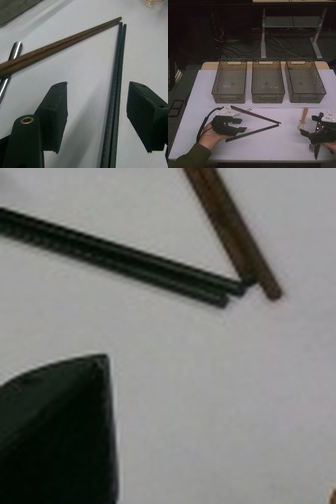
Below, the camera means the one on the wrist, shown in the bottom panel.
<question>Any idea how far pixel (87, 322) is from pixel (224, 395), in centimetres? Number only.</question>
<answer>5.7</answer>
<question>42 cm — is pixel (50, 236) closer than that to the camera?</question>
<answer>Yes.</answer>
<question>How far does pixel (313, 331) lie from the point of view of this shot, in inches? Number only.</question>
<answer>7.2</answer>
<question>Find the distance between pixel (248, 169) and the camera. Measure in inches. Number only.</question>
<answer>9.6</answer>
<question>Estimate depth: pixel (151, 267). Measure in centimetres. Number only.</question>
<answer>22.2</answer>
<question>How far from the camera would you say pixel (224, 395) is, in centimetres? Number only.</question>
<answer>18.0</answer>
